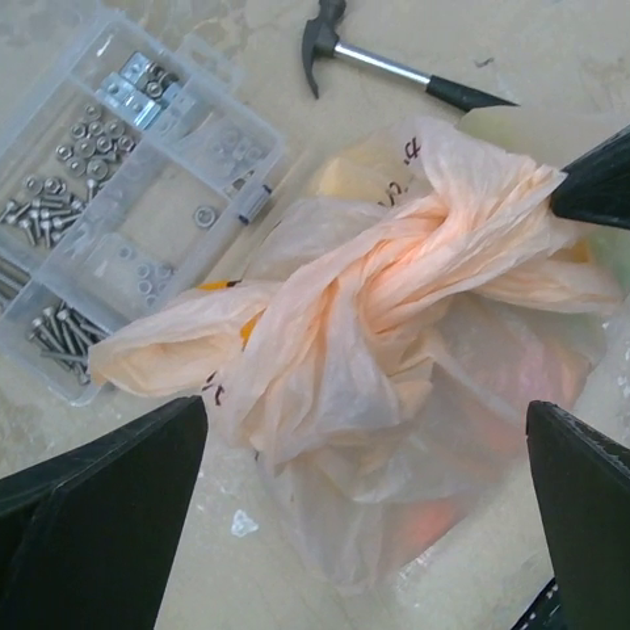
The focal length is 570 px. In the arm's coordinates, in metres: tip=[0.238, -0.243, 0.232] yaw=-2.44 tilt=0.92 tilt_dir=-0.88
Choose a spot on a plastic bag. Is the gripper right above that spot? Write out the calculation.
Plastic bag: pixel (370, 357)
Spot straight below the gripper: (366, 402)
Offset right in the image ≈ 0.001 m
Offset up in the image ≈ 0.015 m
Image right, in the arm's axes = (cos(yaw), sin(yaw)) = (cos(-2.44), sin(-2.44)) = (-0.764, -0.645)
Image up, in the arm's axes = (-sin(yaw), cos(yaw)) = (0.645, -0.764)
Move = offset right × image right + offset up × image up = 0.001 × (-0.764, -0.645) + 0.015 × (0.645, -0.764) = (0.009, -0.012) m
Target = tip + move = (0.238, -0.243) + (0.009, -0.012) = (0.247, -0.255) m
Length of the move = √(0.009² + (-0.012)²) = 0.015 m
Lined up (within 0.02 m)? 0.015 < 0.02, so yes
